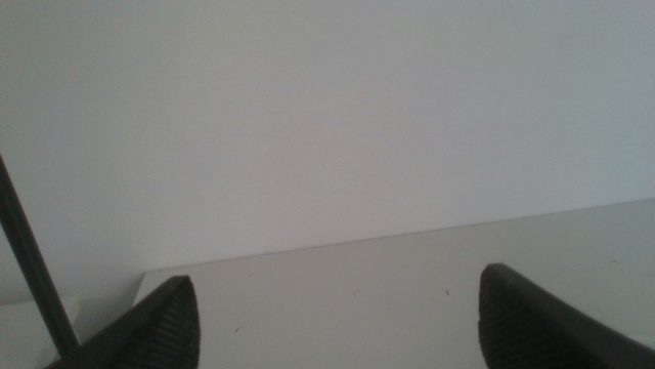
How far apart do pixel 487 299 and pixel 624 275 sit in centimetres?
56.5

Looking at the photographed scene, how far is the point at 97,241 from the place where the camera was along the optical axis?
2.116ft

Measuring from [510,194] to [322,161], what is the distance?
28.6 centimetres

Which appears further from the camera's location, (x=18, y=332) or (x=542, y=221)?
(x=542, y=221)

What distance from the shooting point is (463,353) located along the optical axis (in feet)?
1.574

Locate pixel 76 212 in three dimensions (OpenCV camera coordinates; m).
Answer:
(-0.342, 0.035, 0.622)

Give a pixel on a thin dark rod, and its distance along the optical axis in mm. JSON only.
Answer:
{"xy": [30, 268], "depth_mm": 397}

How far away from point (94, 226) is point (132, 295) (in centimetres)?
12.5

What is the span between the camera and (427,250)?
660 millimetres

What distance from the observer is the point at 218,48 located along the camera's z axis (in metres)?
0.549

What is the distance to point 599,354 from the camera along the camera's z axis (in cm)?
7.4

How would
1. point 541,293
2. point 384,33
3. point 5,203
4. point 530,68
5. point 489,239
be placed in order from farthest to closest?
point 489,239 → point 530,68 → point 384,33 → point 5,203 → point 541,293

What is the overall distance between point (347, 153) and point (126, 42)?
0.300m

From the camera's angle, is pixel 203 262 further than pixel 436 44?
Yes

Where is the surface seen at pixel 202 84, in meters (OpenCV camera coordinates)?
(-0.159, -0.124, 0.565)

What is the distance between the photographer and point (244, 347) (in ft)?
1.699

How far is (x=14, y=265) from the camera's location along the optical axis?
0.642 meters

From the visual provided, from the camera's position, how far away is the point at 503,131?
0.643 metres
